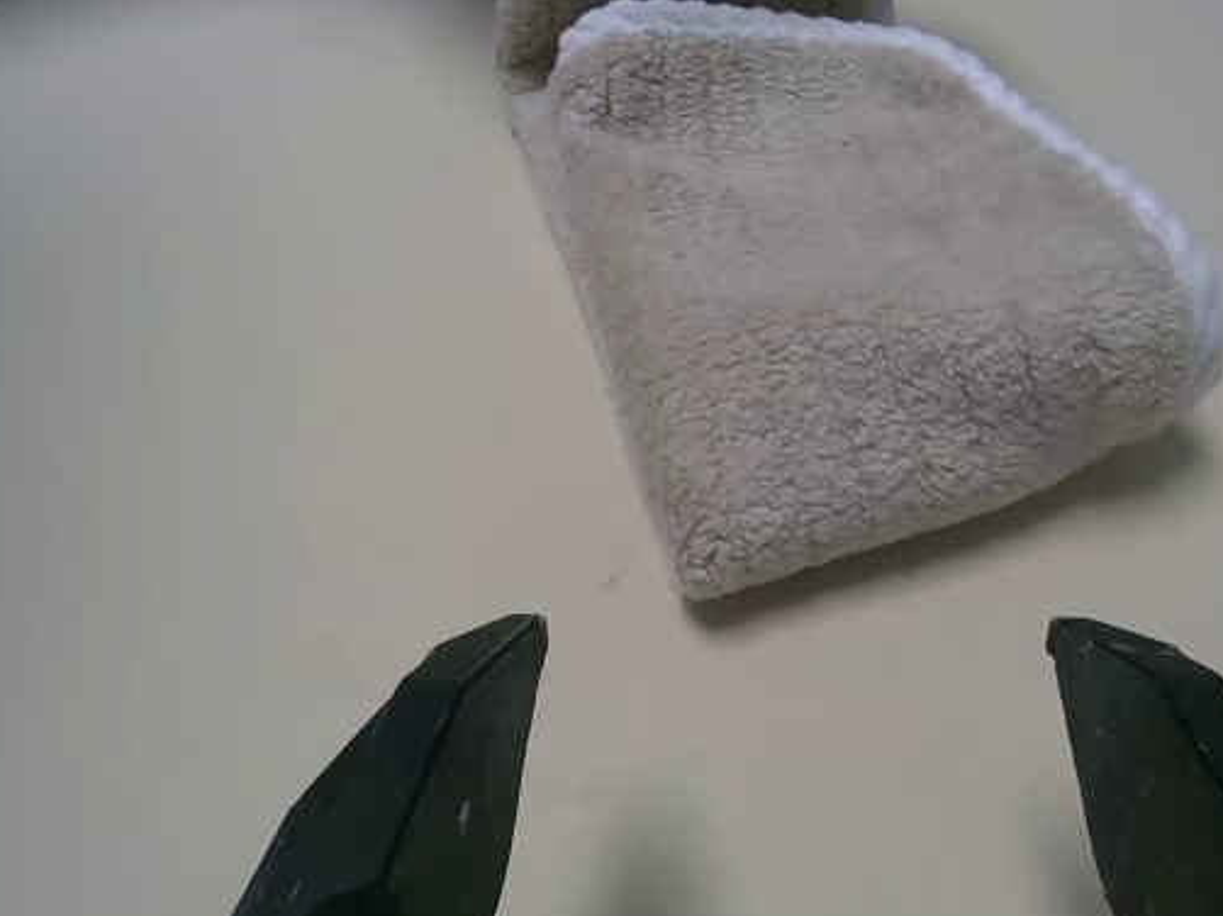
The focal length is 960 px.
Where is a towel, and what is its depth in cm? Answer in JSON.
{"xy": [883, 305], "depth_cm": 19.6}
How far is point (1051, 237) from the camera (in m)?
0.20
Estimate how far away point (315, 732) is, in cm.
16.8
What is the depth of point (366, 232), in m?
0.24
